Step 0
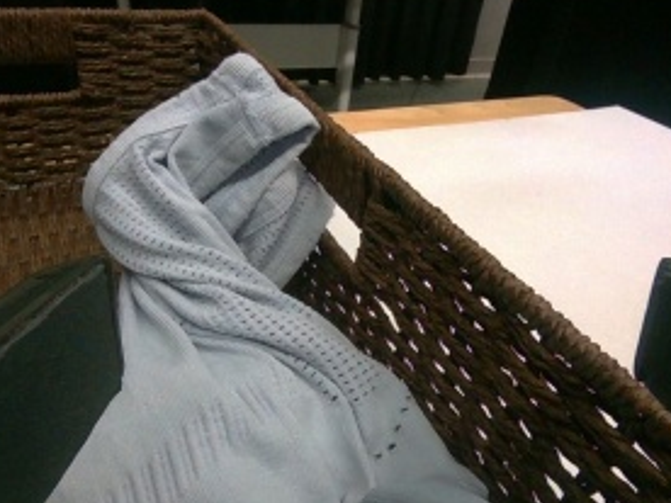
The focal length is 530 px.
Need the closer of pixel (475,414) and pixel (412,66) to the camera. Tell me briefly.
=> Should be pixel (475,414).
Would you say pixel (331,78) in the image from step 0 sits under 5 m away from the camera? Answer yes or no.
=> Yes
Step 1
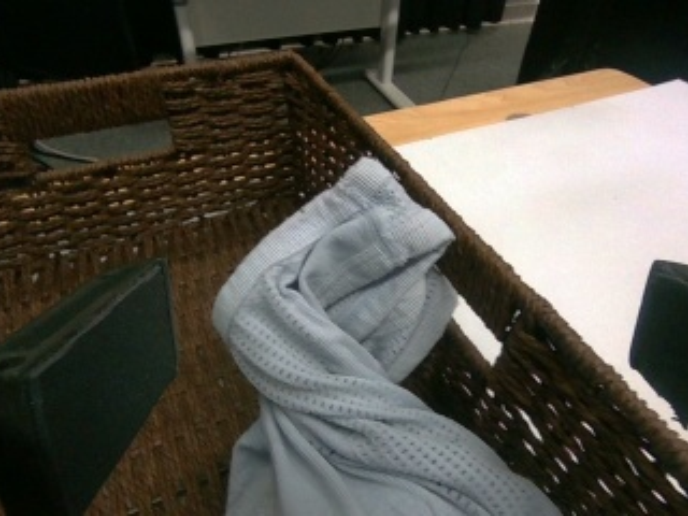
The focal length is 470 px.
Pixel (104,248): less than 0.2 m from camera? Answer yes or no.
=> No
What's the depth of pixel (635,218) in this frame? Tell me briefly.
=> Roughly 0.388 m.
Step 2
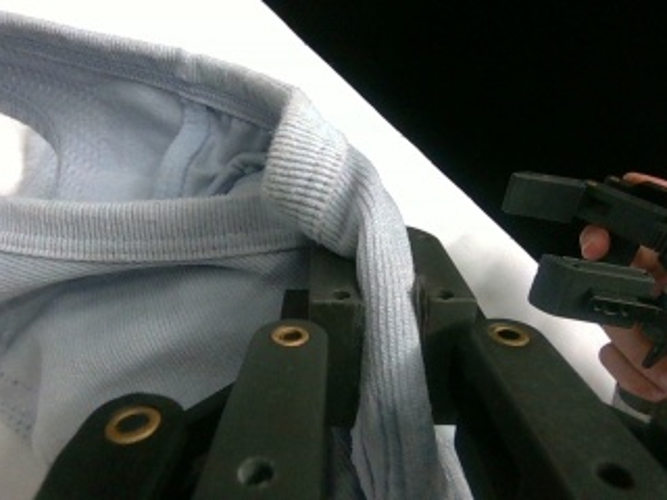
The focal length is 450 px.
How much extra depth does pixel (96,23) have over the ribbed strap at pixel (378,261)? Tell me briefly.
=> I'd say 0.207 m.
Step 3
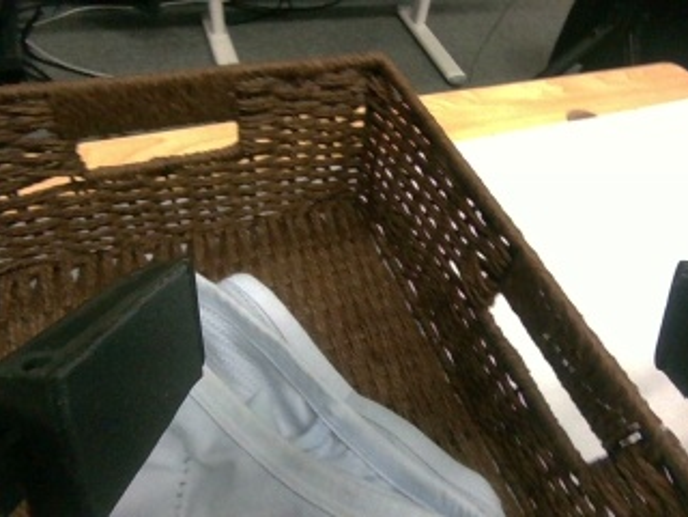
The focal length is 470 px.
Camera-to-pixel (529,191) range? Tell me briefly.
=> Pixel (529,191) sits about 0.392 m away.
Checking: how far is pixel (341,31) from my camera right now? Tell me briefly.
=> Maybe 1.696 m.
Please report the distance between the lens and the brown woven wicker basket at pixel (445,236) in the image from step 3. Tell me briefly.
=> Looks like 0.246 m.
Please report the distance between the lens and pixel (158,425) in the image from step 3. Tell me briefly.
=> It's 0.077 m away.
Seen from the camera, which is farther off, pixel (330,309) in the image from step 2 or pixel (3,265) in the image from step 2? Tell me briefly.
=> I think pixel (3,265) in the image from step 2.
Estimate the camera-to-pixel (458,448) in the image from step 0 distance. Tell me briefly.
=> The camera is 0.183 m from pixel (458,448) in the image from step 0.
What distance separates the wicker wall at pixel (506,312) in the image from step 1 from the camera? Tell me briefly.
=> It's 0.172 m away.
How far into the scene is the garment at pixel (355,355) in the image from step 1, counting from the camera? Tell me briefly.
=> The garment at pixel (355,355) in the image from step 1 sits about 0.184 m away.
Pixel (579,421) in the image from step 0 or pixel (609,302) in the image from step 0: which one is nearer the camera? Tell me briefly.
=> That's pixel (579,421) in the image from step 0.
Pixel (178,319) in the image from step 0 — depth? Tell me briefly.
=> 0.198 m from the camera.
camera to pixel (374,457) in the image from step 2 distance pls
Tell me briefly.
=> Depth: 0.080 m.
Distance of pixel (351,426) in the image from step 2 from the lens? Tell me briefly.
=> 0.085 m.
